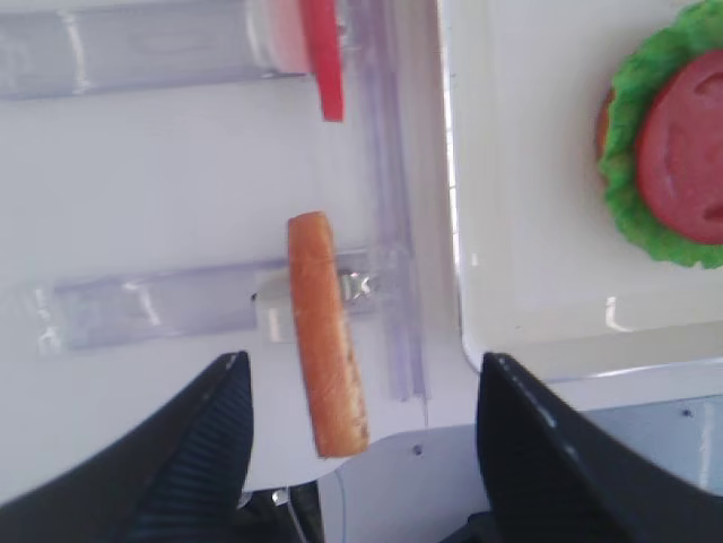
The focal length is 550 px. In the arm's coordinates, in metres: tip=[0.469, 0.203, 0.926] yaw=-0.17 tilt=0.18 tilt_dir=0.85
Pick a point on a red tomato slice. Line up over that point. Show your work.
Red tomato slice: at (681, 135)
Going straight down, the gripper lands at: (346, 294)
Gap right in the picture ≈ 0.146 m
Gap up in the picture ≈ 0.047 m
Picture right, in the arm's axes = (cos(yaw), sin(yaw)) = (cos(-0.17), sin(-0.17)) = (0.986, -0.169)
Picture up, in the arm's axes = (-sin(yaw), cos(yaw)) = (0.169, 0.986)
Move = gap right × picture right + gap up × picture up = 0.146 × (0.986, -0.169) + 0.047 × (0.169, 0.986) = (0.152, 0.022) m
Target = tip + move = (0.469, 0.203) + (0.152, 0.022) = (0.621, 0.225) m
Length of the move = √(0.152² + 0.022²) = 0.154 m
Lined up to begin with (within 0.02 m)? 0.154 ≥ 0.02, so no
